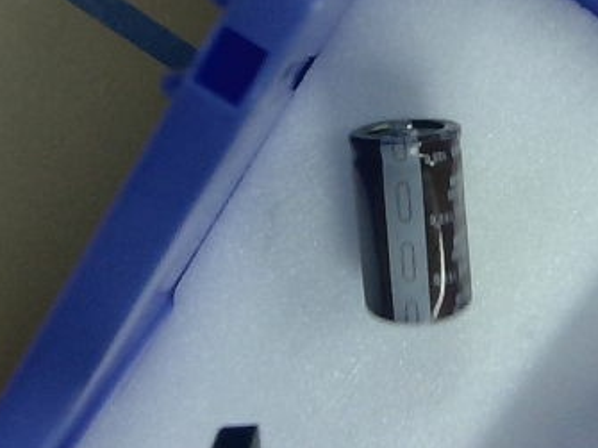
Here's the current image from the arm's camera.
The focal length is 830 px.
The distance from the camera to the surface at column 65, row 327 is 18.3 cm.
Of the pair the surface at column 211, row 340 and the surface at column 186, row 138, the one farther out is the surface at column 211, row 340.
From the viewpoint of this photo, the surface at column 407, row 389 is 27.0 cm away.
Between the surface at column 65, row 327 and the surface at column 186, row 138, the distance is 4.9 cm.
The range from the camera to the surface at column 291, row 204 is 26.0 cm.
